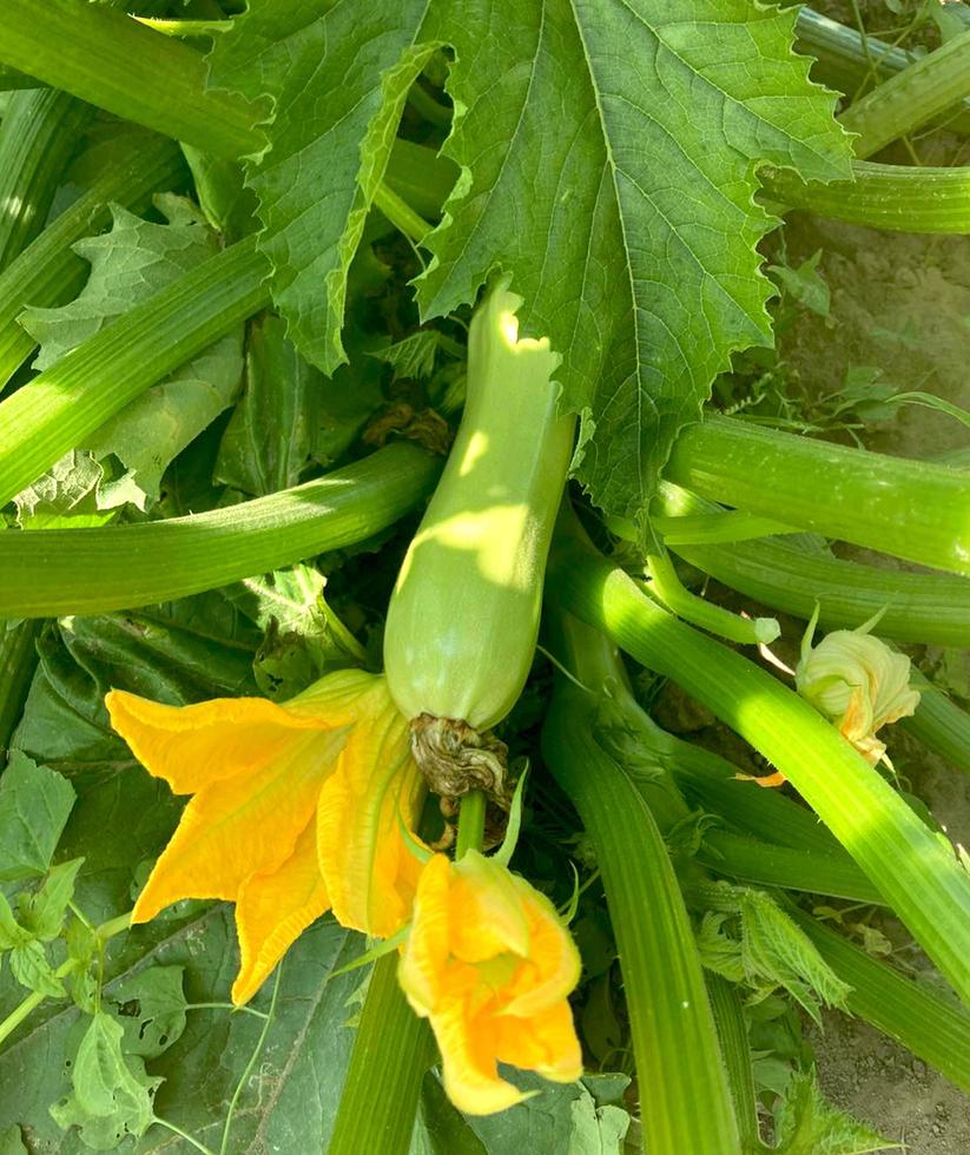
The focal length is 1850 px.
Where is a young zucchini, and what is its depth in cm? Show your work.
Location: (480, 555)
Edges: (441, 792), (519, 297)
Apparent size = √((519 - 441)² + (792 - 297)²) = 501 px
Physical size ≈ 18.5 cm
Distance = focal length · physical size / apparent size = 1850 · 18.5 / 501 = 68.3 cm
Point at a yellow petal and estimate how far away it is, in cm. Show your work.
Location: (371, 822)
Edges: (367, 932), (381, 685)
Apparent size = √((381 - 367)² + (932 - 685)²) = 247 px
Physical size ≈ 8.4 cm
Distance = focal length · physical size / apparent size = 1850 · 8.4 / 247 = 62.9 cm
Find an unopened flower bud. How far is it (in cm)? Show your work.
Location: (856, 684)
Edges: (810, 622), (884, 757)
Apparent size = √((884 - 810)² + (757 - 622)²) = 154 px
Physical size ≈ 5.4 cm
Distance = focal length · physical size / apparent size = 1850 · 5.4 / 154 = 64.9 cm
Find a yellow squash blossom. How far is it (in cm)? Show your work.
Location: (284, 811)
Edges: (107, 707), (414, 886)
Apparent size = √((414 - 107)² + (886 - 707)²) = 355 px
Physical size ≈ 12.0 cm
Distance = focal length · physical size / apparent size = 1850 · 12.0 / 355 = 62.5 cm
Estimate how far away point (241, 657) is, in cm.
74.9
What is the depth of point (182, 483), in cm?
76.4
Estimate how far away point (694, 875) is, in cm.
68.8
